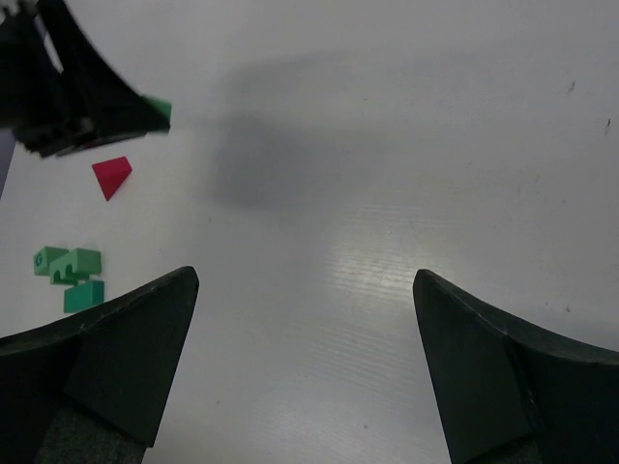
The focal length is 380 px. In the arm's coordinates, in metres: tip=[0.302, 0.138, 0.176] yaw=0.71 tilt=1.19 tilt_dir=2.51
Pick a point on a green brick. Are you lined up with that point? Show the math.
Green brick: pixel (82, 297)
Going straight down, the gripper lands at: (417, 302)
Gap right in the image ≈ -0.400 m
Gap up in the image ≈ 0.017 m
Image right, in the arm's axes = (cos(yaw), sin(yaw)) = (cos(0.71), sin(0.71)) = (0.758, 0.652)
Image up, in the arm's axes = (-sin(yaw), cos(yaw)) = (-0.652, 0.758)
Move = gap right · image right + gap up · image up = -0.400 · (0.758, 0.652) + 0.017 · (-0.652, 0.758) = (-0.314, -0.248) m
New position = tip + move = (0.302, 0.138) + (-0.314, -0.248) = (-0.012, -0.110) m
Length of the move = √((-0.314)² + (-0.248)²) = 0.400 m
Lined up (within 0.02 m)? 0.400 ≥ 0.02, so no
